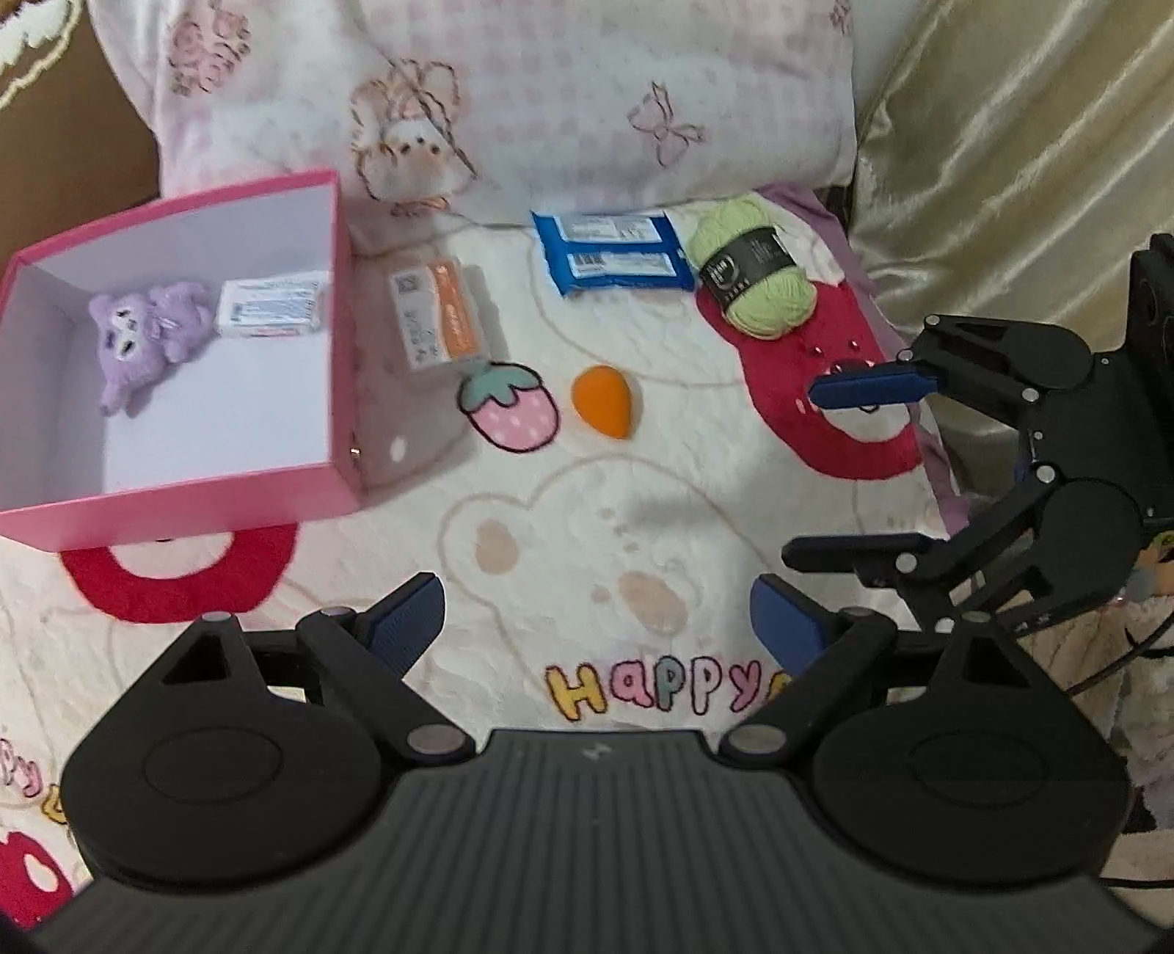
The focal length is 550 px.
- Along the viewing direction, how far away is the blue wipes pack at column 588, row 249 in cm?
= 41.1
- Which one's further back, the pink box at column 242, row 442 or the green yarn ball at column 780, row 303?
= green yarn ball
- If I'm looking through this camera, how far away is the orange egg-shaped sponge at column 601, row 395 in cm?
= 36.6
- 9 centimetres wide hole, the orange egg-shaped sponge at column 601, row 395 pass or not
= yes
